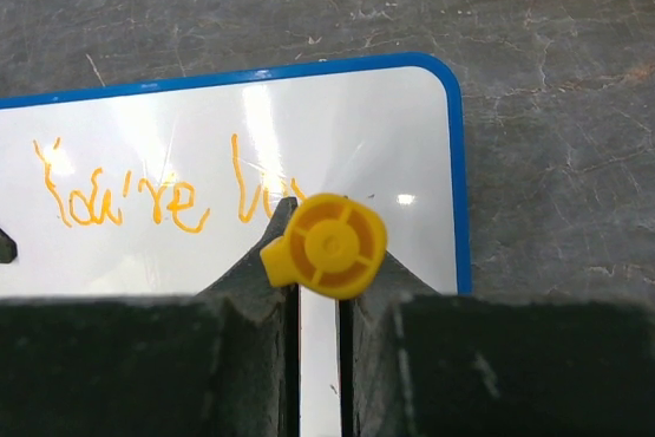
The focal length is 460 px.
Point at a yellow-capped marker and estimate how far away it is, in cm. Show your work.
Location: (329, 252)
Edges: (283, 236), (384, 257)
Apparent span = √((384 - 283)² + (257 - 236)²) = 103 px
Actual span ≈ 1.8 cm
Distance from the camera = focal length · actual span / apparent span = 460 · 1.8 / 103 = 8.0 cm
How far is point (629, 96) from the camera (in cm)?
31.2
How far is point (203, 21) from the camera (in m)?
0.44
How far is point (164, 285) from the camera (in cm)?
25.3
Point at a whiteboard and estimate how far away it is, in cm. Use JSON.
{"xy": [137, 189], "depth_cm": 24.5}
